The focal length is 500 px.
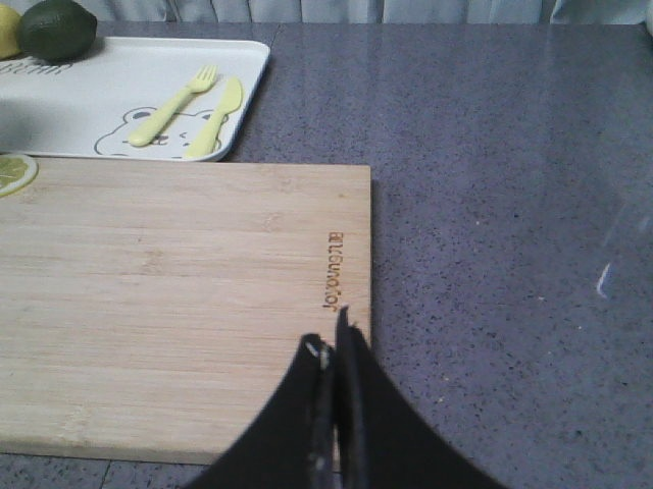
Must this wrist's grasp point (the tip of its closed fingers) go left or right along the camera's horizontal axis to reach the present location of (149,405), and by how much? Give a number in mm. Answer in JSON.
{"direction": "left", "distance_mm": 90}

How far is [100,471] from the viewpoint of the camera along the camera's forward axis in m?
0.25

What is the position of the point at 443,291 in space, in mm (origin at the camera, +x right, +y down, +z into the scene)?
(78, 39, 329)

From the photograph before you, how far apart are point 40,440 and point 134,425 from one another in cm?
4.5

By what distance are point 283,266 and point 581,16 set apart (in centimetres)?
60.2

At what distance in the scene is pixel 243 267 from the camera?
0.33 meters

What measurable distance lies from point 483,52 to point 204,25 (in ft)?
1.23

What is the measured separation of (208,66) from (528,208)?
38.0cm

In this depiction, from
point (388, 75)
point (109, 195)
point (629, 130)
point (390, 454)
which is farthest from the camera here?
point (388, 75)

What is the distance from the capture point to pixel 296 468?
66 mm

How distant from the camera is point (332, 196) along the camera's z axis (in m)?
0.38

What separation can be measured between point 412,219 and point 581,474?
19.8cm

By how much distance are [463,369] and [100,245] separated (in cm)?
24.7

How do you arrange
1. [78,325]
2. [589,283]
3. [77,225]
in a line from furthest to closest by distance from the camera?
1. [77,225]
2. [589,283]
3. [78,325]

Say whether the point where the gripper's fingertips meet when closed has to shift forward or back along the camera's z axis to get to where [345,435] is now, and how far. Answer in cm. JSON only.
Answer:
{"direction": "back", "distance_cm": 2.8}

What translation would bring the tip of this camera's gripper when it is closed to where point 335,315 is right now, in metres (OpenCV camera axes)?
(0.004, 0.017, 0.178)

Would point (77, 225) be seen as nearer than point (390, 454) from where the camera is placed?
No

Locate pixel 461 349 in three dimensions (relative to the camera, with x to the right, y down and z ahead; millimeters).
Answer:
(81, 69, 295)

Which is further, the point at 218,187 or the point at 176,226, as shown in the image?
the point at 218,187

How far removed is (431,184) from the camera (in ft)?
1.37

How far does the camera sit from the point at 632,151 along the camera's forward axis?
1.473ft

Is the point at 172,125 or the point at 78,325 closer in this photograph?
the point at 78,325

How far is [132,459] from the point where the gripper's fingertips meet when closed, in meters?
0.18

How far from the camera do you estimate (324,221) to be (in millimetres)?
357

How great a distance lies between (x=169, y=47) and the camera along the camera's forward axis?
626 millimetres

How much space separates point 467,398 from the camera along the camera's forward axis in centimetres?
27.2

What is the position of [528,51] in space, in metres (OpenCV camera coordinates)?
(0.250, -0.222, 0.619)
